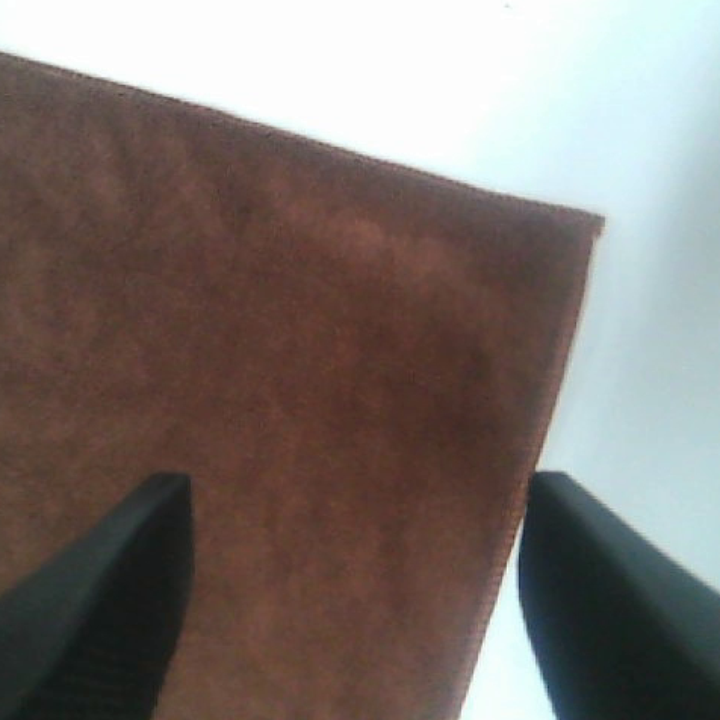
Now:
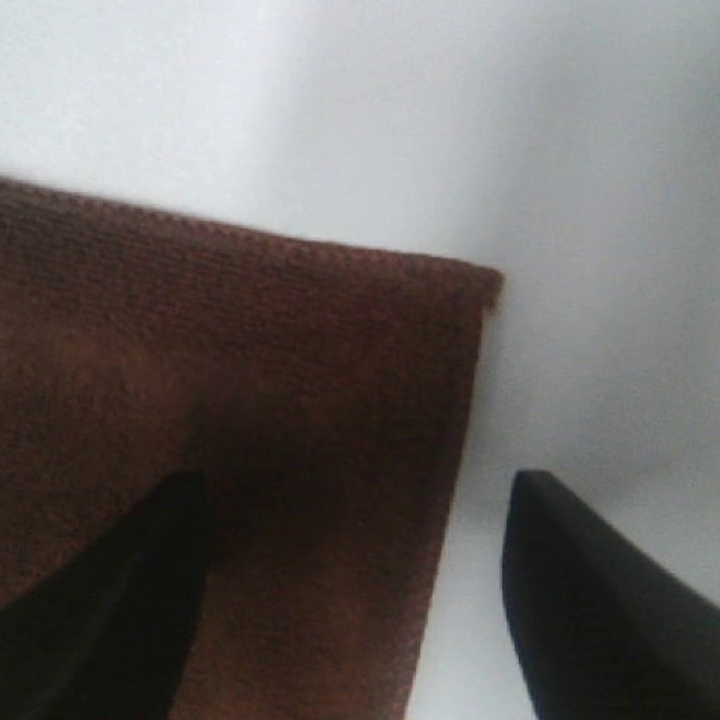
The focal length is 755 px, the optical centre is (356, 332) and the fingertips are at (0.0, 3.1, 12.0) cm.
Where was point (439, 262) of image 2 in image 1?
[559, 207]
